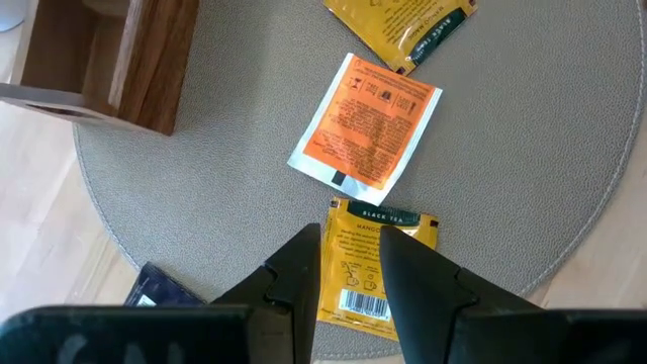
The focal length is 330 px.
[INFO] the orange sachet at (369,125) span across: 0.067m
